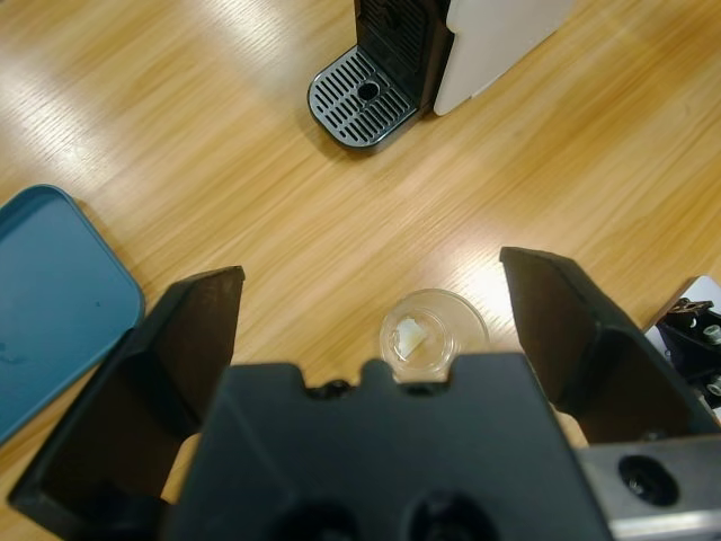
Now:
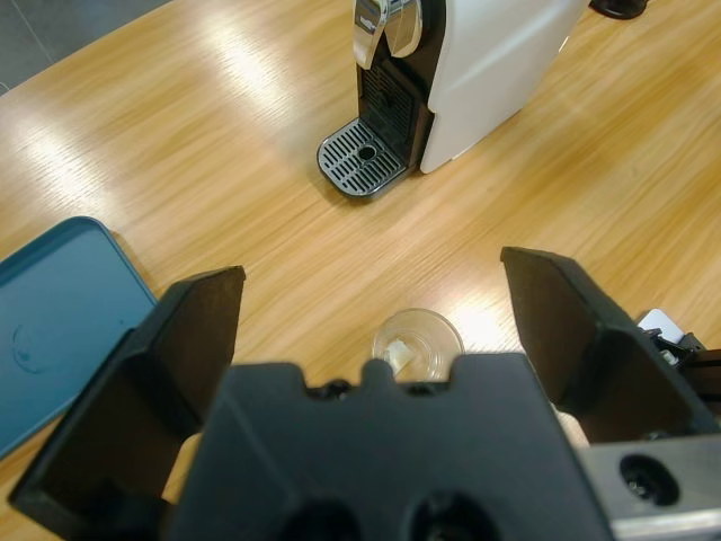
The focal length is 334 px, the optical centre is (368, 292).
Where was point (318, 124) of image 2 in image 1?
[308, 56]
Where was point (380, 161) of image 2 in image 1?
[384, 102]
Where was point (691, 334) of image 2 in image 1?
out of view
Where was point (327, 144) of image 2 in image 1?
[319, 82]
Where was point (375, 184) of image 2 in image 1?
[379, 131]
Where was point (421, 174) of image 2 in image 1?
[435, 116]
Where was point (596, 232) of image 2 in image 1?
[641, 185]
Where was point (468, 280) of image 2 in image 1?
[489, 245]
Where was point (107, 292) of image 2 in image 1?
[79, 271]
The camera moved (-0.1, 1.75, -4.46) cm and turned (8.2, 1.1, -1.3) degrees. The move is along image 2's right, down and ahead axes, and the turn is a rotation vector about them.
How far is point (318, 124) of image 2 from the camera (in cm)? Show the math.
In image 1: (308, 56)
Lens distortion: small
With the camera's turn undone = (308, 56) rotated by (-8.2, -1.1, 1.3) degrees = (311, 120)
Disparity in x = 311 - 318 = -7 px, too small to triangulate
Estimated depth: about 40.2 cm
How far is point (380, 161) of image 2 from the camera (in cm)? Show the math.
In image 1: (384, 102)
Lens distortion: small
With the camera's turn undone = (384, 102) rotated by (-8.2, -1.1, 1.3) degrees = (380, 161)
Disparity in x = 380 - 380 = 0 px, too small to triangulate
Estimated depth: about 36.5 cm
